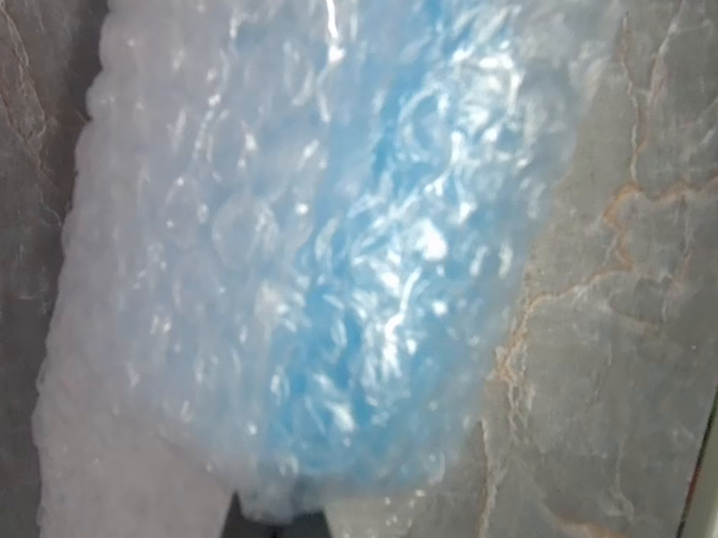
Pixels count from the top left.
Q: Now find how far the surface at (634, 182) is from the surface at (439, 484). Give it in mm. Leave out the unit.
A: 107
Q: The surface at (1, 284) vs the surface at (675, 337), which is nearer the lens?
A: surface at (1, 284)
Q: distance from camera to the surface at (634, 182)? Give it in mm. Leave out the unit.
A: 170
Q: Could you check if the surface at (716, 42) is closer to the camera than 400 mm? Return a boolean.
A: True
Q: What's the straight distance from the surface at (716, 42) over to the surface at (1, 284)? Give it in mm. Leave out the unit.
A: 228
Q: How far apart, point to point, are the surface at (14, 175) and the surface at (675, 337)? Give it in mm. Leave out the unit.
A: 211
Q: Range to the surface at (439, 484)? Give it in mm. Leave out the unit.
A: 183
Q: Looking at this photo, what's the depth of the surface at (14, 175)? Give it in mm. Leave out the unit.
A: 142
